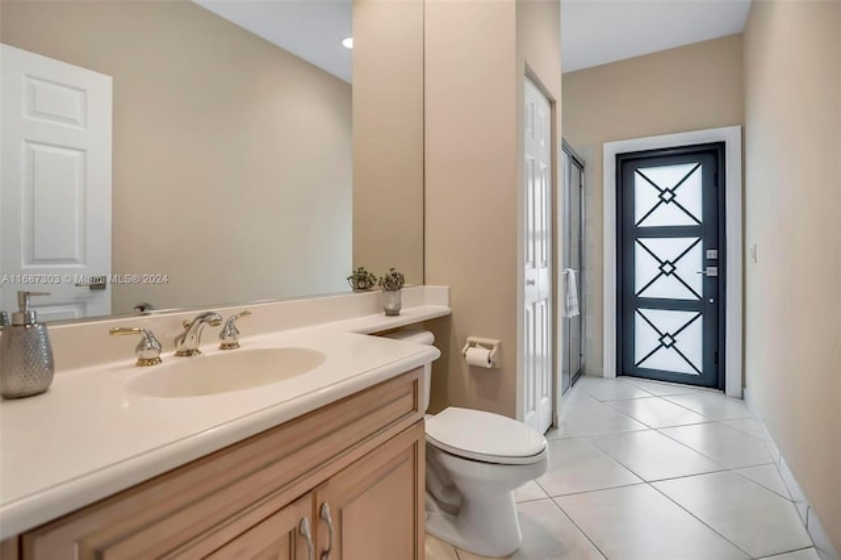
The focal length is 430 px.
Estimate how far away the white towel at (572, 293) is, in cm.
323.0
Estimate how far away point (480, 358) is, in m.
1.95
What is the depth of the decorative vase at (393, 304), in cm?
185.6
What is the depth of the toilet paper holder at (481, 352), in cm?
199.7
